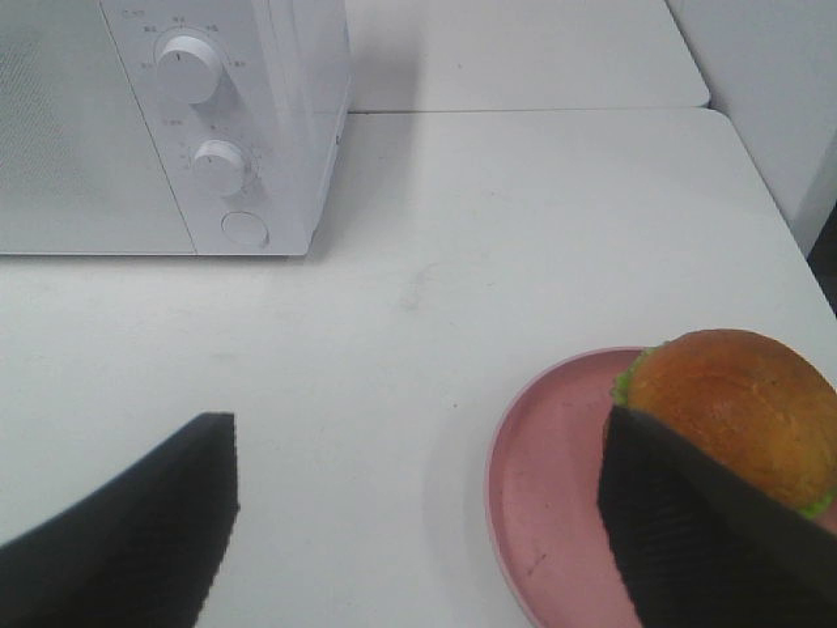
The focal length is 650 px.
Pushing the burger at (x=733, y=393) from its left side in the image, would it travel toward the edge or the middle of the photo?
Answer:
The edge.
Would swinging the camera right bring the pink plate at (x=549, y=497) closer to the middle of the image?
Answer:
Yes.
To hide the burger at (x=733, y=393), which half of the photo should you cover, the right or left?
Answer:
Right.
